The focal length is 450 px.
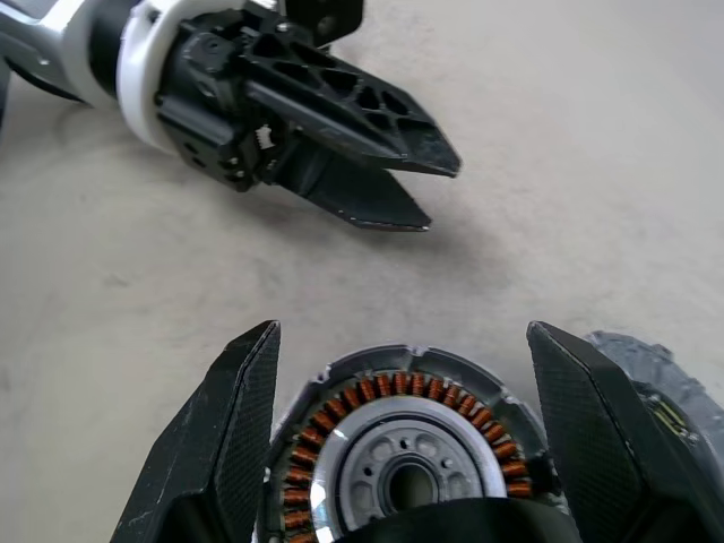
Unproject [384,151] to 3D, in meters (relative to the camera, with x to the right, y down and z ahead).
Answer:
(0.009, -0.037, 0.140)

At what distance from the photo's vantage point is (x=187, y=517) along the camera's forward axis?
6.0cm

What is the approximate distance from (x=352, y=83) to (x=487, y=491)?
0.131 meters

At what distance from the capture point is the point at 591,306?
192mm

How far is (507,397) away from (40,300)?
17.9cm

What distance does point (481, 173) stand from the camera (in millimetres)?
238

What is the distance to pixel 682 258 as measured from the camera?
21.2cm

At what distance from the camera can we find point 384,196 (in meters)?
0.184

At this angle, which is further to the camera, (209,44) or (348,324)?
(348,324)

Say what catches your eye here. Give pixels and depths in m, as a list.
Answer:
- motor housing [338, 405]: 0.137 m

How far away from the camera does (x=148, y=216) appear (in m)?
0.203

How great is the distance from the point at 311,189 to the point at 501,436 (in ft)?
0.377

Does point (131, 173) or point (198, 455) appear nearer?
point (198, 455)

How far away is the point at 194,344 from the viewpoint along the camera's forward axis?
0.169 metres

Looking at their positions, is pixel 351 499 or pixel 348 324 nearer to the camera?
pixel 351 499

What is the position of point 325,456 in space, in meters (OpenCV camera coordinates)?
(-0.009, 0.054, 0.129)

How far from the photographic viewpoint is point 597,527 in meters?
0.072

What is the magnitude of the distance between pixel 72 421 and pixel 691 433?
0.689ft
